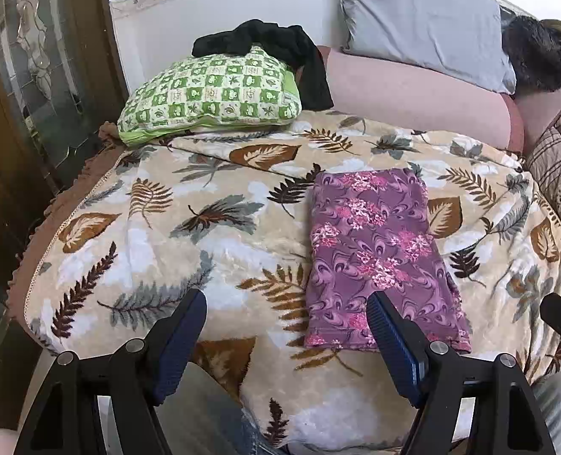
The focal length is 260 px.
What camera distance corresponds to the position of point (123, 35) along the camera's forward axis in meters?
0.79

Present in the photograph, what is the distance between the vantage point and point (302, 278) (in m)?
0.36

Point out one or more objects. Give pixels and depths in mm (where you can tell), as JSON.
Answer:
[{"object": "wooden door", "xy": [12, 123]}, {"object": "black garment", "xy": [285, 51], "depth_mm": 641}, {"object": "green checked pillow", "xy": [212, 93], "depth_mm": 568}, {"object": "leaf-patterned blanket", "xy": [187, 233], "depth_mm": 424}]

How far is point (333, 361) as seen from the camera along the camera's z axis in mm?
279

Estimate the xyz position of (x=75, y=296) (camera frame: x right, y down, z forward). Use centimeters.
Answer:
(-35.4, 11.7, 33.9)

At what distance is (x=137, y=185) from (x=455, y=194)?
2.280ft

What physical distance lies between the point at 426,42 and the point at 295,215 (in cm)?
71.4

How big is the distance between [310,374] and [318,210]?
0.24 m

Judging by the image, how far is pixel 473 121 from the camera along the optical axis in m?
0.58

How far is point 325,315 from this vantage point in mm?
283

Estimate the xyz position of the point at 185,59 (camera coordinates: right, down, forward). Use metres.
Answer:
(-0.291, -0.511, 0.641)

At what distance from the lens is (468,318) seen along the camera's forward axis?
29.7cm

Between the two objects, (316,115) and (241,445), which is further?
(316,115)

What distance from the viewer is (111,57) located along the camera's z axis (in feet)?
2.62

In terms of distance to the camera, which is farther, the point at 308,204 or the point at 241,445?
the point at 308,204

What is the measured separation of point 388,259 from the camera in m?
0.34

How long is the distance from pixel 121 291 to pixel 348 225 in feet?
1.19

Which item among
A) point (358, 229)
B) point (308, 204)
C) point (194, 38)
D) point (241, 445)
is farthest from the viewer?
point (194, 38)
